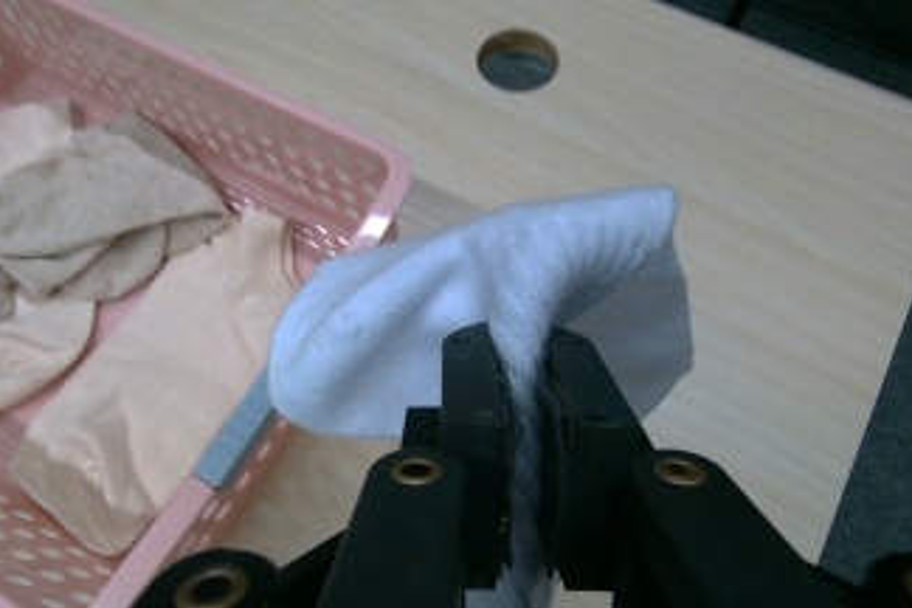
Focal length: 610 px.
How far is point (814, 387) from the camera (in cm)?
29.5
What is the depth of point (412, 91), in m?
0.361
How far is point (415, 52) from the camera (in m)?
0.371
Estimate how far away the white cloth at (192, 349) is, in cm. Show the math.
Physical size ≈ 16.6 cm
Edges: (55, 515), (287, 236)
Size in pixels = √((287 − 55)² + (515 − 236)²) = 363 px
Depth = focal length × physical size ÷ size in pixels = 610 × 16.6 ÷ 363 = 27.9 cm
